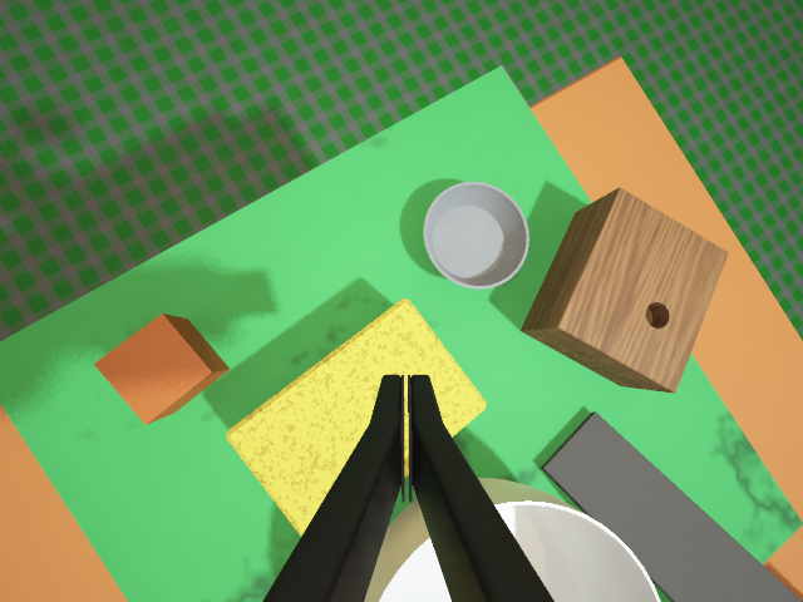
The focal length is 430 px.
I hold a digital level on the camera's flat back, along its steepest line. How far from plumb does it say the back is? 79 deg
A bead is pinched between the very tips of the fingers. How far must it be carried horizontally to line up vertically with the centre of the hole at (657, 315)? 0.14 metres
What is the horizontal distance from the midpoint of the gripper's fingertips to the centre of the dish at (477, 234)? 0.09 metres
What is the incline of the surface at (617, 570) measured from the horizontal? 86 deg
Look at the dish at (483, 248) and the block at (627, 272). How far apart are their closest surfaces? 0.02 metres
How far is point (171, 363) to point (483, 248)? 0.16 metres
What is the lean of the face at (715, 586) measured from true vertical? 70 deg
